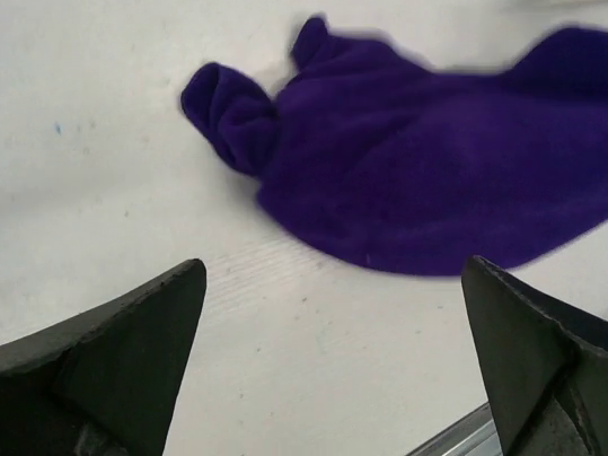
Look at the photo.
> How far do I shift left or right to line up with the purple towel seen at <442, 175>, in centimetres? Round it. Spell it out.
right: seven centimetres
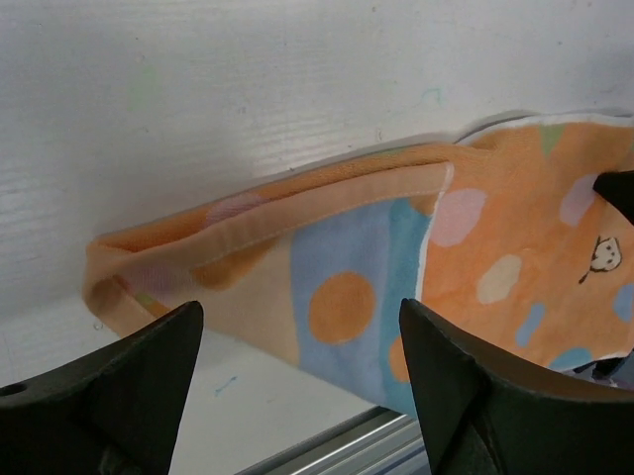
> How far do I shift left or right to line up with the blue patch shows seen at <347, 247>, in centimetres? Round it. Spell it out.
right: two centimetres
